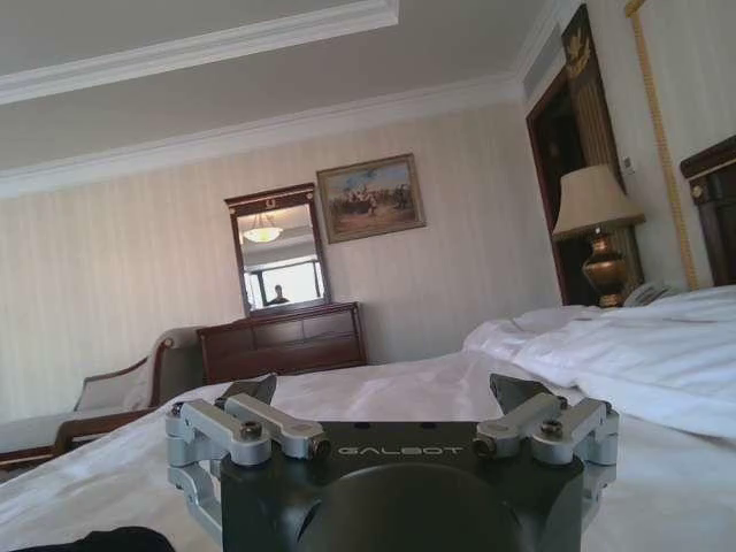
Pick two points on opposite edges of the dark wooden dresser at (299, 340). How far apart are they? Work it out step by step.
Actual span: about 112.6 cm
Edge pixels: (202, 355), (360, 332)
Span in the image = sqrt((360 - 202)^2 + (355 - 332)^2) = 160 px
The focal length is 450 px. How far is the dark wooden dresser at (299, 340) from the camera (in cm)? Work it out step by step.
Distance = focal length * actual span / span in the image = 450 * 112.6 / 160 = 316.7 cm
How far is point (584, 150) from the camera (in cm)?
267.7
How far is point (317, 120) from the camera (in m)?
3.69
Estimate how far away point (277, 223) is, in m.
3.61
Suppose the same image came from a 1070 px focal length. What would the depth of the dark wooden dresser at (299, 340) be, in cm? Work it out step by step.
Distance = focal length * actual span / span in the image = 1070 * 112.6 / 160 = 753.0 cm
